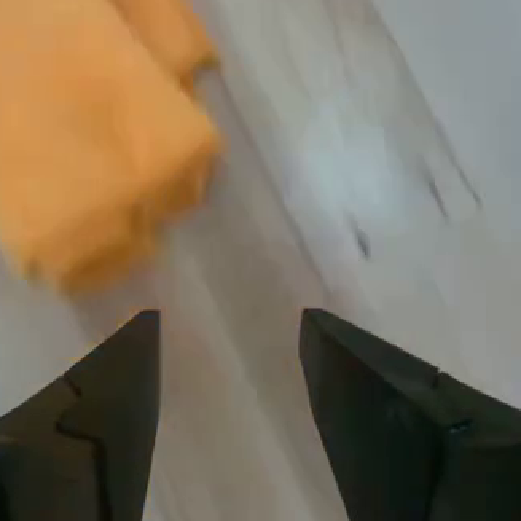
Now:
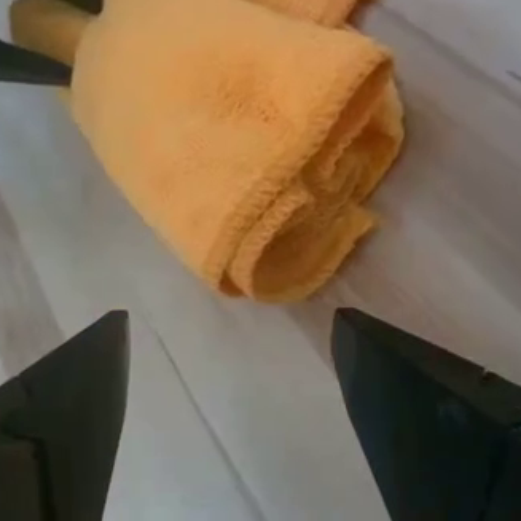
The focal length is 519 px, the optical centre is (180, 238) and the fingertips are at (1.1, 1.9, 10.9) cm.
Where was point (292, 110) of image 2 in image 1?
[139, 153]
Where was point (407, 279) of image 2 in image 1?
[162, 293]
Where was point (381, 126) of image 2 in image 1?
[191, 182]
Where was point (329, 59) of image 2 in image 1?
[178, 129]
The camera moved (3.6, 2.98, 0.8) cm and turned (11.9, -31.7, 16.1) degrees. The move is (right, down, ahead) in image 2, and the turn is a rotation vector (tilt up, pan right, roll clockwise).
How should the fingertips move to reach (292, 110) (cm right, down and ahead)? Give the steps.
Match in image 1: (139, 153)
Lens distortion: small
Without the rotation = (139, 153) rotated by (-11.9, 31.7, -16.1) degrees = (433, 232)
Disparity in x = 433 - 292 = 141 px
Pixels from centre = 433 - 180 = 253 px
Depth = (focal length × move right - pixels from centre × move ahead) / disparity = (519 × 3.6 - 253 × 0.8) / 141 = (1868.4 - 202.4) / 141 = 1666 / 141 = 11.8 cm
Right of the camera = (x - centre x) × depth / focal length = (292 - 180) × 11.8 / 519 = 2.5 cm
Down from the camera = (y - centre y) × depth / focal length = (110 - 238) × 11.8 / 519 = -2.9 cm
From the fingertips = (right, down, depth) - fingertips = (2.5, -2.9, 11.8) - (1.1, 1.9, 10.9) = (1.4, -4.8, 0.9) cm
Between the fingers? no
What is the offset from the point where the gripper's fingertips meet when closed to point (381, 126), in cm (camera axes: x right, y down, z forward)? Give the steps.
Match in image 1: (191, 182)
Lens distortion: small
Without the rotation = (191, 182) rotated by (-11.9, 31.7, -16.1) degrees = (508, 244)
Disparity in x = 508 - 381 = 127 px
Pixels from centre = 508 - 180 = 328 px
Depth = (focal length × move right - pixels from centre × move ahead) / disparity = (519 × 3.6 - 328 × 0.8) / 127 = (1868.4 - 262.4) / 127 = 1606 / 127 = 12.6 cm
Right of the camera = (x - centre x) × depth / focal length = (381 - 180) × 12.6 / 519 = 4.9 cm
Down from the camera = (y - centre y) × depth / focal length = (126 - 238) × 12.6 / 519 = -2.7 cm
From the fingertips = (right, down, depth) - fingertips = (4.9, -2.7, 12.6) - (1.1, 1.9, 10.9) = (3.8, -4.6, 1.7) cm
Between the fingers? no
